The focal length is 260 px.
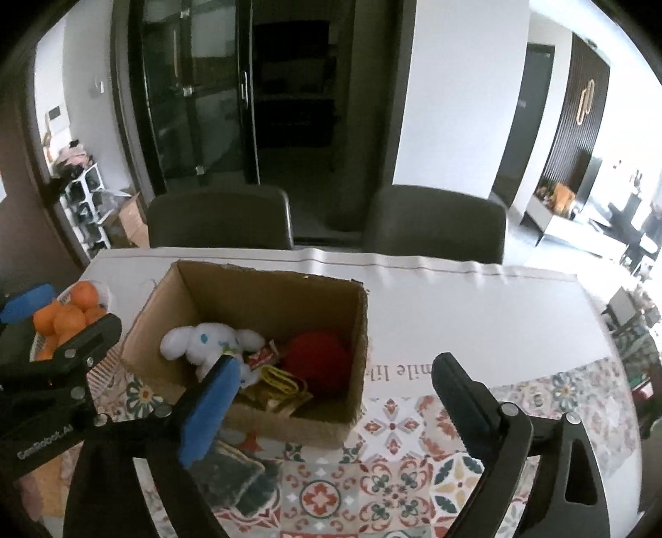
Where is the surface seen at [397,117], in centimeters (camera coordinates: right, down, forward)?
(30.6, -71.5, 101.8)

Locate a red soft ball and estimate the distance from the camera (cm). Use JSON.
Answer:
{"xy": [319, 356], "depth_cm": 28.8}

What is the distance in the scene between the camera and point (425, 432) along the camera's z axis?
0.907 feet

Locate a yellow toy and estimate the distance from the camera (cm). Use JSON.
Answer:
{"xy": [282, 379], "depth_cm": 27.7}

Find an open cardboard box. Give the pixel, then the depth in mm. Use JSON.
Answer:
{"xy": [265, 298], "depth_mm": 296}

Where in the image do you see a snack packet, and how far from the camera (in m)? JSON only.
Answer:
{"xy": [260, 356], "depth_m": 0.329}

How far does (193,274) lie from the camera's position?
0.942 ft

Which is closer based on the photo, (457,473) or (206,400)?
(206,400)

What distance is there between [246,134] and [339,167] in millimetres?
587

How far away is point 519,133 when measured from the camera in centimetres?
204.8

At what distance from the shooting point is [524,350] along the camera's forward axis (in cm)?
36.3

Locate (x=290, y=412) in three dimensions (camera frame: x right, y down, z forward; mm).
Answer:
(-51, 176, 278)

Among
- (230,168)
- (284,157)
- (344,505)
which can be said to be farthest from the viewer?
(284,157)

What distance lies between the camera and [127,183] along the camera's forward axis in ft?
3.988

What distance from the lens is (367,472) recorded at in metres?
0.239

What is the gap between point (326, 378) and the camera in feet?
0.940

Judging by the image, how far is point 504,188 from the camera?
2.512 m

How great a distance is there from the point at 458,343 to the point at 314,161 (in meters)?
2.713

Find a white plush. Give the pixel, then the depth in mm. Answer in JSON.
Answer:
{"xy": [202, 337], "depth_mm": 279}

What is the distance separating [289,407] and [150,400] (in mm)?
229

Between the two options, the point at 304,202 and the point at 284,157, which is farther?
the point at 284,157

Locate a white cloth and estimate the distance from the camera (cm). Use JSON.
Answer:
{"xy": [476, 314], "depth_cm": 42.3}

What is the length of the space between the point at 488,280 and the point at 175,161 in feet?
5.519
